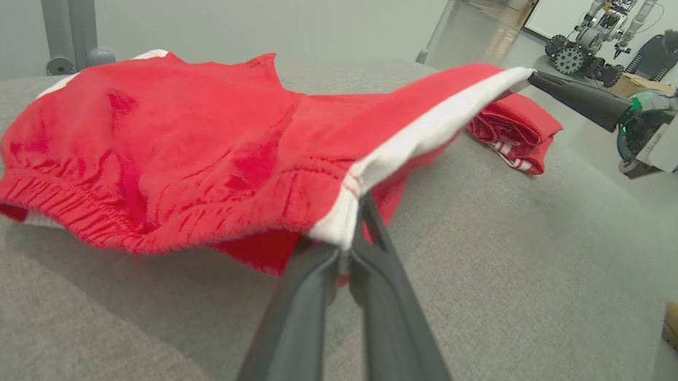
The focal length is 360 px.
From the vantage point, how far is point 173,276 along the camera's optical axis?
178 mm

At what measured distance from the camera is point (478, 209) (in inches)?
12.20

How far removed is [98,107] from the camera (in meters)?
0.18

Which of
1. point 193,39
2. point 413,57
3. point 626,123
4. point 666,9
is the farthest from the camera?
point 666,9

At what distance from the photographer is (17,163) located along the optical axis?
160 mm

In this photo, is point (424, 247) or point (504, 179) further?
point (504, 179)

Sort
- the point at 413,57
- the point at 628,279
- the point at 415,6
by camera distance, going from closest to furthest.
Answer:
the point at 628,279
the point at 415,6
the point at 413,57

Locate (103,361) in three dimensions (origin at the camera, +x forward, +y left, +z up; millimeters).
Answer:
(143, 96, -70)

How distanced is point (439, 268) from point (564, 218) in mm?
197

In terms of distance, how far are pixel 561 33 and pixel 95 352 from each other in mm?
3853

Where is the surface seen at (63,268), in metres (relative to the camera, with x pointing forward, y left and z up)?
(0.163, 0.129, -0.037)

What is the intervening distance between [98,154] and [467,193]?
0.28m

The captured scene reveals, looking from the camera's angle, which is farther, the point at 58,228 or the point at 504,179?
the point at 504,179

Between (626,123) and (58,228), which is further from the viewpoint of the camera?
(626,123)

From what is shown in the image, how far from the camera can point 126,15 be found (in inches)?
21.70

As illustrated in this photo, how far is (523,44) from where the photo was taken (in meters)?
3.13

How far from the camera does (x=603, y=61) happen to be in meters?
2.60

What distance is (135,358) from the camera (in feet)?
0.48

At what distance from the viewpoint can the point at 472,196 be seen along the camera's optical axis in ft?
1.05

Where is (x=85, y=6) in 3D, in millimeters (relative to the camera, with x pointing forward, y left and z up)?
(506, 378, 276)

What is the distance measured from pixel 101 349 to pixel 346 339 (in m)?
0.11

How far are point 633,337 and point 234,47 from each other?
0.75 metres

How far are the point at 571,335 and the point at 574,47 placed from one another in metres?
3.16
